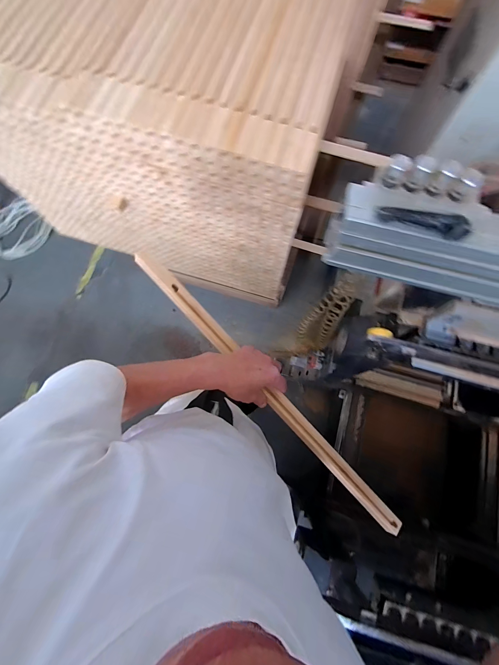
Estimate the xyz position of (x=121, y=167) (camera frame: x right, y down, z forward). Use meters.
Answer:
(-0.249, -0.322, 0.554)

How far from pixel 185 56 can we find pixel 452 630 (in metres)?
1.126

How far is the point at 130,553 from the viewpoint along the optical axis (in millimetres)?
165

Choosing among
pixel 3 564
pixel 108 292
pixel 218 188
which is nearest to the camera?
pixel 3 564

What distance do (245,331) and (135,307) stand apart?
2.118 ft

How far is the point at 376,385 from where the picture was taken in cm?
107.5

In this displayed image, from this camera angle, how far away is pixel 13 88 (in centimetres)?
50.9

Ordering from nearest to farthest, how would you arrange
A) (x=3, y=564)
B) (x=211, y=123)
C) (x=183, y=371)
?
1. (x=3, y=564)
2. (x=183, y=371)
3. (x=211, y=123)

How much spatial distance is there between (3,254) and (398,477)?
103.81 inches

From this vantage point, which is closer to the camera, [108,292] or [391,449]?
[391,449]

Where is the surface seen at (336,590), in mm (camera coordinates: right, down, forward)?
(161, 478, 527)

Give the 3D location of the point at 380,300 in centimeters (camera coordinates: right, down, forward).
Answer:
(35.8, -8.8, 77.9)

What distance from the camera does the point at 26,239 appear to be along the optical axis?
1.904m

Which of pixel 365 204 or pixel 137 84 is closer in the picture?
pixel 365 204

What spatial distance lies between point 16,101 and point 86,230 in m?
0.451

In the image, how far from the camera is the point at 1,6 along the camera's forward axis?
0.557 meters

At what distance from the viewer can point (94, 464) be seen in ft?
0.671

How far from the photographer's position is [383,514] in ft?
1.655

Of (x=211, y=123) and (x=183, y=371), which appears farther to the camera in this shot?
(x=211, y=123)

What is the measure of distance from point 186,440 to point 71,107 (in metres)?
0.550

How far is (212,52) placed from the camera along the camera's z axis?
48.8cm

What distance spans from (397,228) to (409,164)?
0.066 m

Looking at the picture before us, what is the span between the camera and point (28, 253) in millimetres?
1895
